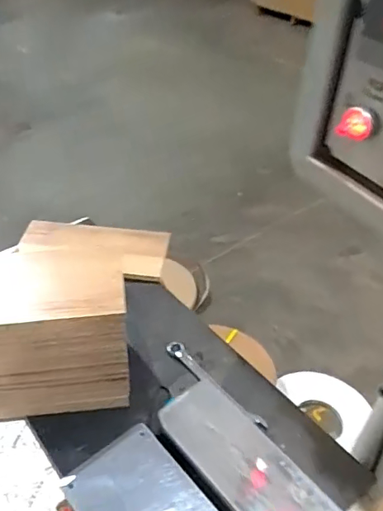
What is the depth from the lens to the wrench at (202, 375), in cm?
75.3
